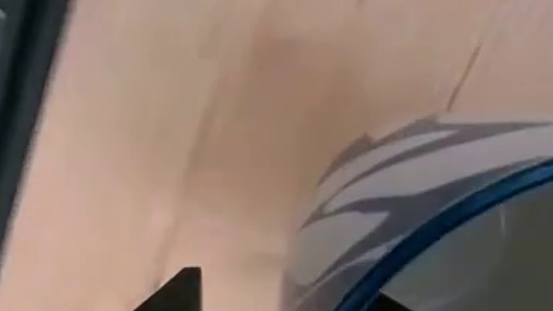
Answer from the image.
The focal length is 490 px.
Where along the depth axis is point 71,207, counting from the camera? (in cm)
15.2
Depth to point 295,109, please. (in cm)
15.0
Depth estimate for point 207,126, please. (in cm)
14.9
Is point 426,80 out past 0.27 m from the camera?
nope
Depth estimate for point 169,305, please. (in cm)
8.0
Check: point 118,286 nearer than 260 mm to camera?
yep
